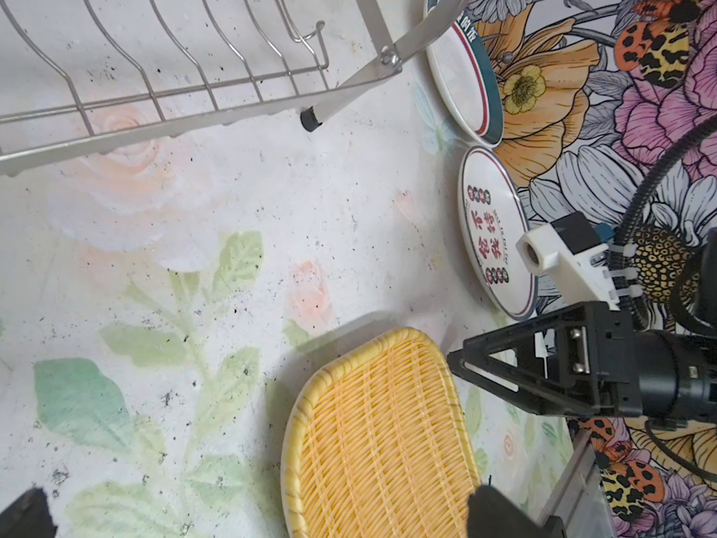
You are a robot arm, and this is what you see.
the depth at the point at (595,216) (centimeters)? 70.3 centimeters
Distance of the point at (521,27) relative to the point at (595,216) (centimeters)? 29.1 centimeters
what is distance of the point at (55,451) to the camera
Report lengths in centimeters. 15.1 centimeters
How far from the camera would you say the point at (369,499) is (centimeters)? 28.9 centimeters
what is distance between the point at (503,465) and the point at (373,289)
Report lengths in centimeters. 25.4 centimeters
How far is the point at (478,479) from where the picture was taken (centimeters)? 39.3 centimeters
How far back from the lens is the point at (521,27) (centimeters)? 72.7 centimeters
